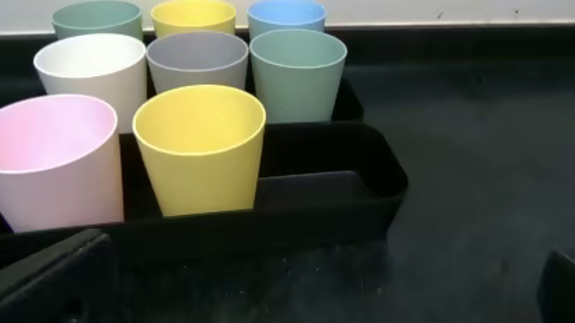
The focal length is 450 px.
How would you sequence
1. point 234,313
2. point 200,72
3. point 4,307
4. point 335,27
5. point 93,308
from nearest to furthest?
point 4,307
point 93,308
point 234,313
point 200,72
point 335,27

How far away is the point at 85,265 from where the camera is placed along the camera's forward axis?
98mm

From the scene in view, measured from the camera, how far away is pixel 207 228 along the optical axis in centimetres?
25.8

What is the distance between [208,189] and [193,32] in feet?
0.55

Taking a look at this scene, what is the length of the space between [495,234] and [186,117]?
22.4 cm

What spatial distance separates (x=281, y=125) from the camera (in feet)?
1.06

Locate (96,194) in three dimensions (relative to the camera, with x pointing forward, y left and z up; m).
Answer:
(0.253, 0.105, -0.018)

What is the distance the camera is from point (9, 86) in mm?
454

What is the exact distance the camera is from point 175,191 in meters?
0.25

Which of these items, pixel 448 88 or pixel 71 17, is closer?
pixel 71 17

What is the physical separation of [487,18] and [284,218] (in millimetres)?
416

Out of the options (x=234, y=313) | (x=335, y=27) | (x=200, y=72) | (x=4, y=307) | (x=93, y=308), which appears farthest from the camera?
(x=335, y=27)

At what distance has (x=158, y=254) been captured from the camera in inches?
10.54

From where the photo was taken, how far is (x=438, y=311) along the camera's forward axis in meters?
0.26

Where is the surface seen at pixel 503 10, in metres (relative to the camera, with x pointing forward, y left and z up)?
(0.527, -0.265, 0.185)

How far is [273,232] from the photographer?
27.3 cm

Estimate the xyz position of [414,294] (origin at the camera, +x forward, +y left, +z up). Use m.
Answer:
(0.267, -0.075, -0.078)

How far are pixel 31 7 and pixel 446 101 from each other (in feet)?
1.41

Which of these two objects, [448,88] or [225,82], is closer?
[225,82]

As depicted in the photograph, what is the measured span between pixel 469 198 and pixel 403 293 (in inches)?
4.39

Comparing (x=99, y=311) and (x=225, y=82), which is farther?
(x=225, y=82)

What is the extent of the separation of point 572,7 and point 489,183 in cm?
34.7

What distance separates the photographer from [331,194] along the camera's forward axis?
33.2cm
